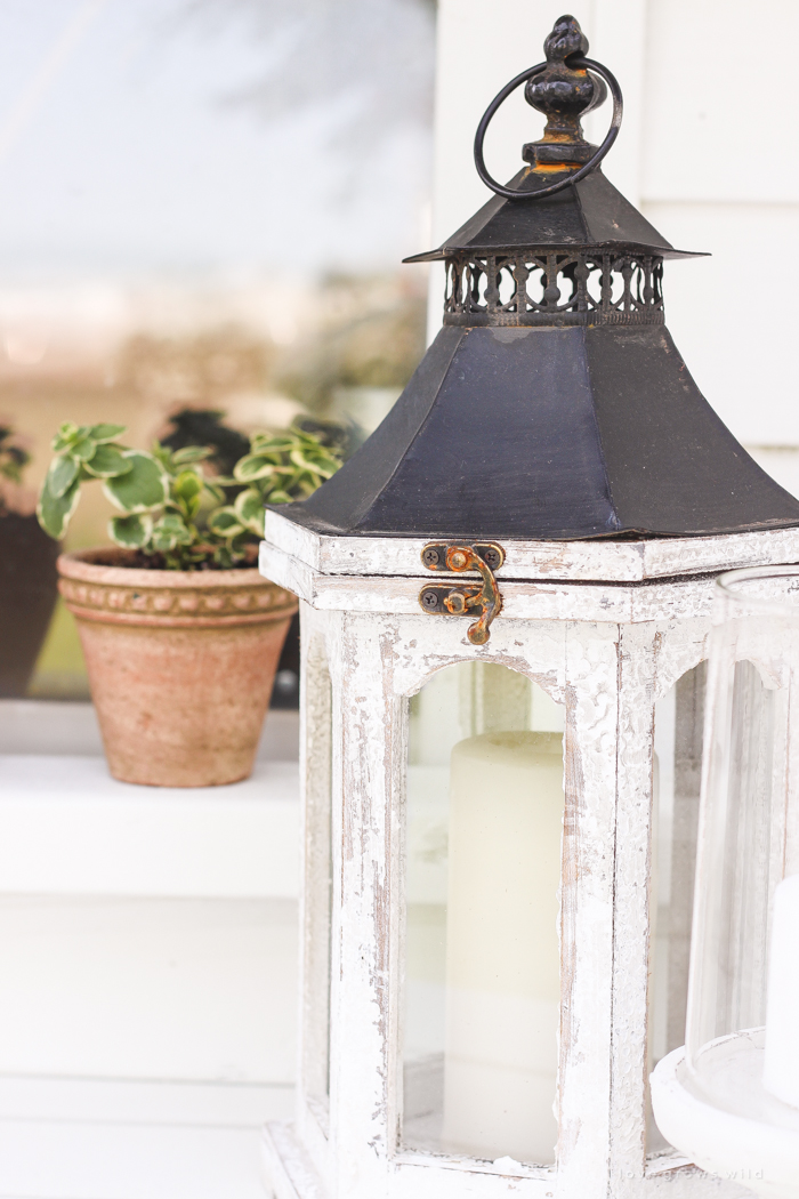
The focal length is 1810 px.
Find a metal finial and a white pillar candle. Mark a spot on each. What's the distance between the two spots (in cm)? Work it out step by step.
Metal finial: at (561, 109), depth ~ 82.4 cm
White pillar candle: at (503, 943), depth ~ 81.8 cm
Gap across the image ~ 38.0 cm
Depth gap = 82.4 - 81.8 = 0.6 cm
Distance = sqrt(gap across the image**2 + depth gap**2) = sqrt(38.0**2 + 0.6**2) = 38.0 cm
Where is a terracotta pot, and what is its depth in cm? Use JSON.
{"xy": [175, 665], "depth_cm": 108.8}
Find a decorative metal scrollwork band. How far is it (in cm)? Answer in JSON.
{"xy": [555, 289], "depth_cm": 80.3}
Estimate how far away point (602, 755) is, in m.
0.768
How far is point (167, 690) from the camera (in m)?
1.095
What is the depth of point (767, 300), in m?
1.095
